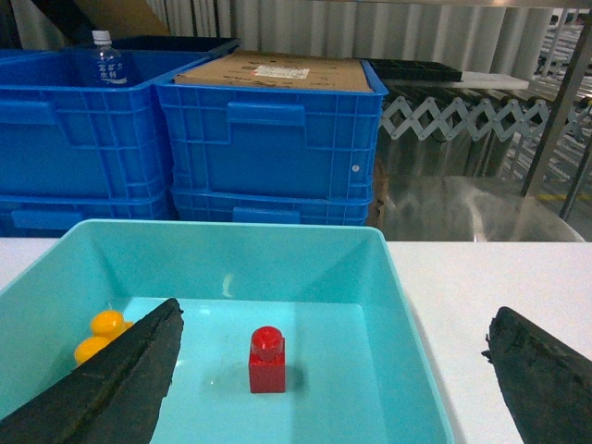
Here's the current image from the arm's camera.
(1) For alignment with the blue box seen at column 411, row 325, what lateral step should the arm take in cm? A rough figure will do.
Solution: Right: 7 cm
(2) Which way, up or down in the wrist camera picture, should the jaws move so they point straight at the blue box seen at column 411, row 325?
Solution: Down
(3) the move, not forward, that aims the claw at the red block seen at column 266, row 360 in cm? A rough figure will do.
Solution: Left: 4 cm, down: 18 cm
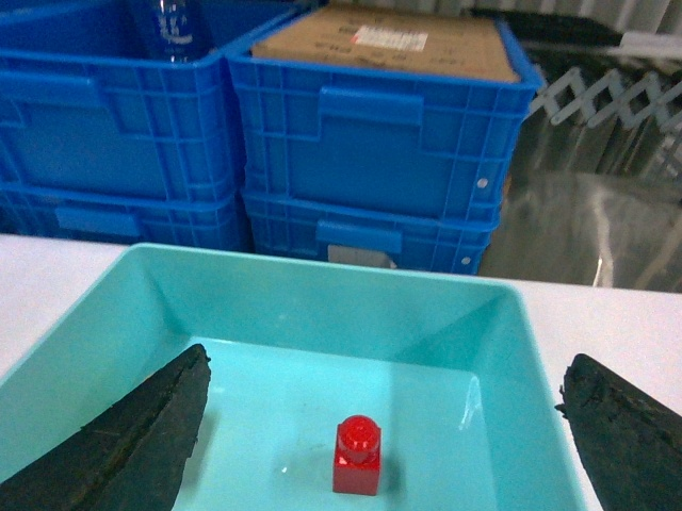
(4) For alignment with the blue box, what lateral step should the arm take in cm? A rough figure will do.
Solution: Left: 5 cm
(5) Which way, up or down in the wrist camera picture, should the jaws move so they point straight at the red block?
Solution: Down
